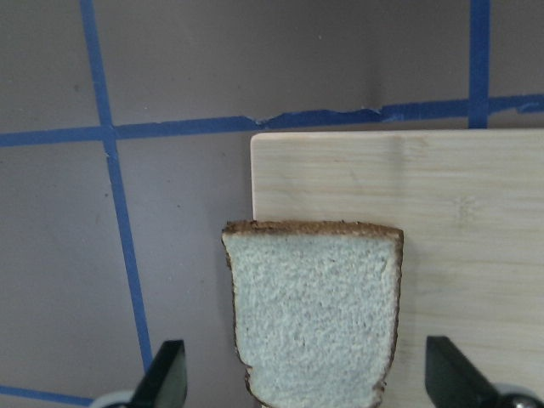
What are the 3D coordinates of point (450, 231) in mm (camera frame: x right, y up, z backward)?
(101, -18, -230)

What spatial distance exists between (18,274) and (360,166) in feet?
0.976

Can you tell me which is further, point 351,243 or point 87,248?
point 87,248

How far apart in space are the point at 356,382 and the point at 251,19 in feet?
0.779

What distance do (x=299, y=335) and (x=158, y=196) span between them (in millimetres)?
135

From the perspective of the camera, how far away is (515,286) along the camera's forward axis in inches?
9.04

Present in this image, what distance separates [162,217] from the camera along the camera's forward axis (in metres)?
0.280

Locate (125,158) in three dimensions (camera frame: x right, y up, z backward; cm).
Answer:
(-10.6, 3.0, -27.5)

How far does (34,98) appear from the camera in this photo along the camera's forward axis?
11.07 inches

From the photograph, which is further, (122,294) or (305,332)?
(122,294)

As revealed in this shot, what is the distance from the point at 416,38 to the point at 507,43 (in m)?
0.047

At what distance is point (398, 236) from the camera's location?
225 mm

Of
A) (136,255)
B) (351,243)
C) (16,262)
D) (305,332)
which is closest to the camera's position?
(351,243)

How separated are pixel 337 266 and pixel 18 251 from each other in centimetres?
26.5

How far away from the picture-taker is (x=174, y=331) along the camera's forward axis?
0.304m

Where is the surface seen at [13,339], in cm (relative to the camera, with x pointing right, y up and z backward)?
(-24.0, -12.6, -35.5)

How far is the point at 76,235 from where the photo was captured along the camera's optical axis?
0.997 ft

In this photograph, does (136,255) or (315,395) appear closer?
(315,395)

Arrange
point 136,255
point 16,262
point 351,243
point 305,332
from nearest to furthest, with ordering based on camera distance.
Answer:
point 351,243, point 305,332, point 136,255, point 16,262

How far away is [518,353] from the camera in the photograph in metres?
0.239

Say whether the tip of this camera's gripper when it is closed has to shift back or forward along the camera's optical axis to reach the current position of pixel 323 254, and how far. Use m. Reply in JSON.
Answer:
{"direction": "forward", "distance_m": 0.078}

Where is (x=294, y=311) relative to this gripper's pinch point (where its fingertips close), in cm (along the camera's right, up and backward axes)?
(0.0, -1.1, -9.3)

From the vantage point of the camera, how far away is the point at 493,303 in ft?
0.771

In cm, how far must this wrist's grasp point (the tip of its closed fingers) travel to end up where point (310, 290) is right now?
8.7

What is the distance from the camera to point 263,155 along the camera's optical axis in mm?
247

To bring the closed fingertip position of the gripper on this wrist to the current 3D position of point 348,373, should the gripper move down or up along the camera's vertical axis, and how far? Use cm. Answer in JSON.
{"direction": "down", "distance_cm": 5.2}

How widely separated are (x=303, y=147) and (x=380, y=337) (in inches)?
4.98
